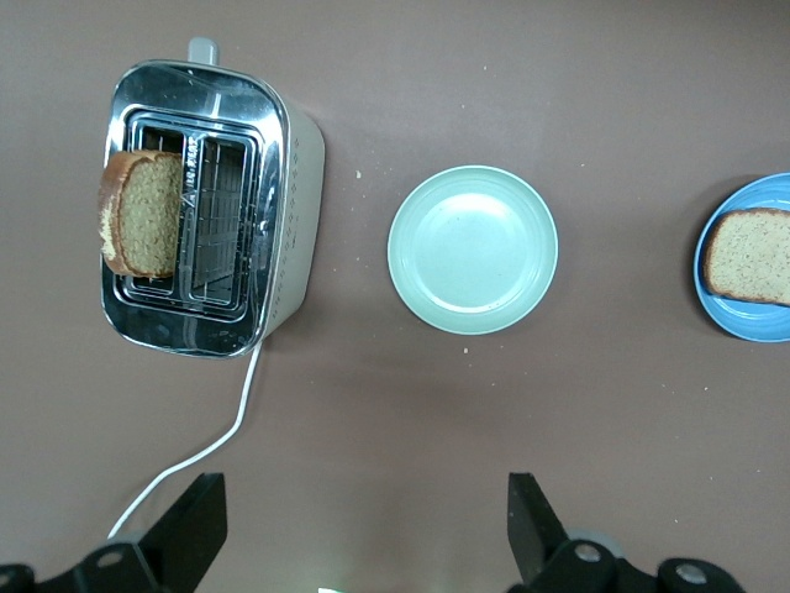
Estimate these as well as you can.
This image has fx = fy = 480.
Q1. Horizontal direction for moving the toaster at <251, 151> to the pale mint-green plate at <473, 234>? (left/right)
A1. right

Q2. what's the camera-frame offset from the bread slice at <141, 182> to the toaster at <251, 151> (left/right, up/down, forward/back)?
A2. right: 8.1 cm, then up: 2.9 cm, then forward: 1.7 cm

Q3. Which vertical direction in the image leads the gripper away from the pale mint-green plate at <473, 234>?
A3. down

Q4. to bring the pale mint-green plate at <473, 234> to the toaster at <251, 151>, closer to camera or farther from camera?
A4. closer

